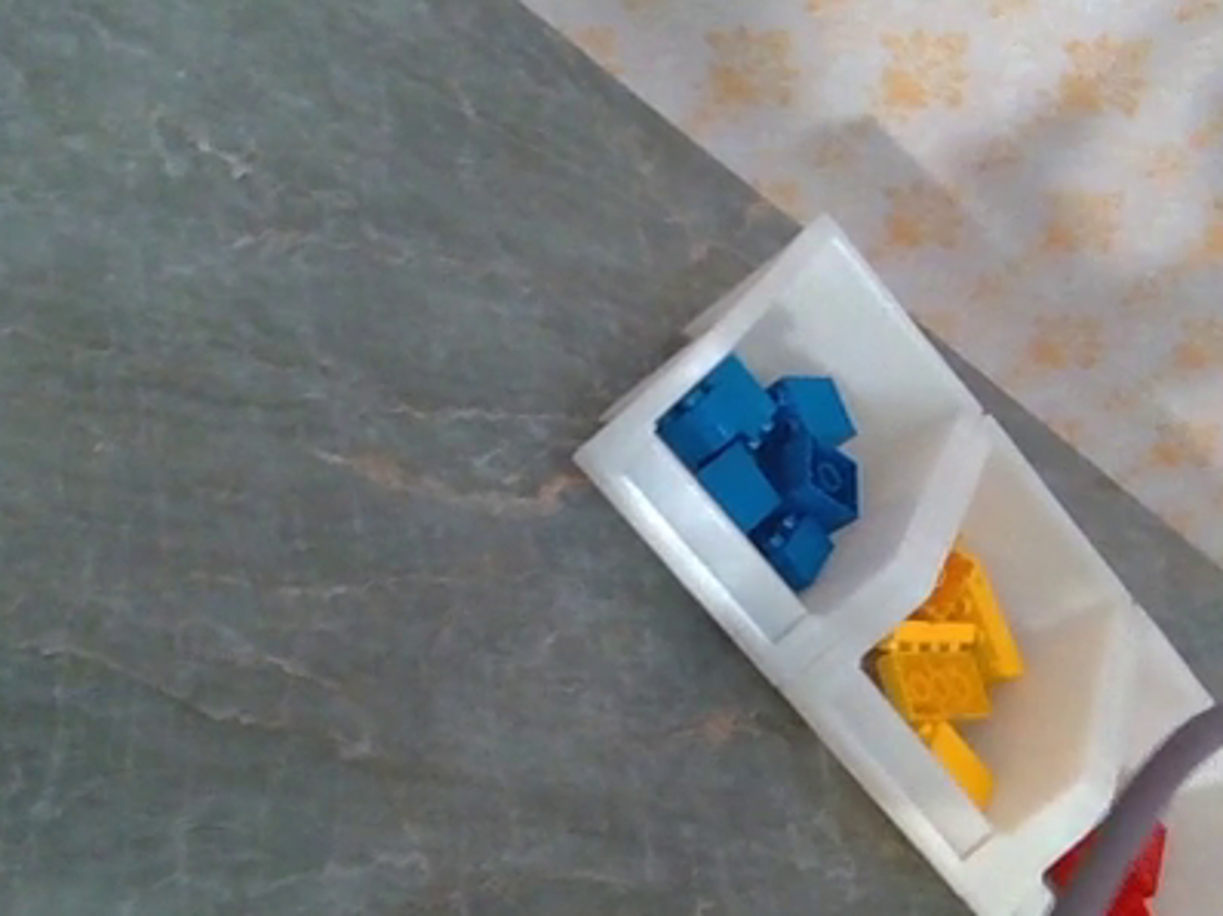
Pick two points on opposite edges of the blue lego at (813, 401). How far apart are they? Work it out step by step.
Actual span ≈ 4.2 cm
Opposite edges: (787, 375), (850, 438)
Span in the image = √((850 - 787)² + (438 - 375)²) = 89 px
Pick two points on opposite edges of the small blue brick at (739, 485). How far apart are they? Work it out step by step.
Actual span ≈ 3.3 cm
Opposite edges: (717, 455), (764, 519)
Span in the image = √((764 - 717)² + (519 - 455)²) = 79 px
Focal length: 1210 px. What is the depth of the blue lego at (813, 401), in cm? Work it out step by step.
Distance = focal length × actual span / span in the image = 1210 × 4.2 / 89 = 57.1 cm
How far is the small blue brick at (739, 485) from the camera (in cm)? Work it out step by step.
Distance = focal length × actual span / span in the image = 1210 × 3.3 / 79 = 50.5 cm
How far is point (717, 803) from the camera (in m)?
0.46
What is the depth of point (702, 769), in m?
0.46
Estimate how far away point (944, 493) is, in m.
0.51
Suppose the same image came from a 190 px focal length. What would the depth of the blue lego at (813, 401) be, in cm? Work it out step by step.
Distance = focal length × actual span / span in the image = 190 × 4.2 / 89 = 9.0 cm
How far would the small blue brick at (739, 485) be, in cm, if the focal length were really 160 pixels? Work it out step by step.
Distance = focal length × actual span / span in the image = 160 × 3.3 / 79 = 6.7 cm
